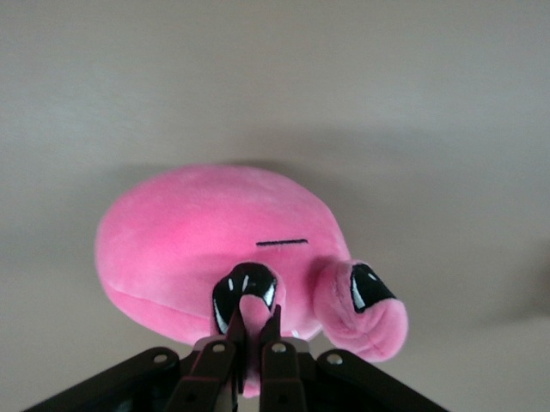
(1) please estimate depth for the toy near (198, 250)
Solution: 23.6 centimetres
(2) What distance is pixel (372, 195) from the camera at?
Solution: 38.4 centimetres
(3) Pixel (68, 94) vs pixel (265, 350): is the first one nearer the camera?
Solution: no
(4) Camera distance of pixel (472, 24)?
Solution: 35.8 centimetres
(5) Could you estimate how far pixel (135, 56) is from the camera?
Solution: 31.0 centimetres
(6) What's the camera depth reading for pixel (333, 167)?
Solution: 36.9 centimetres
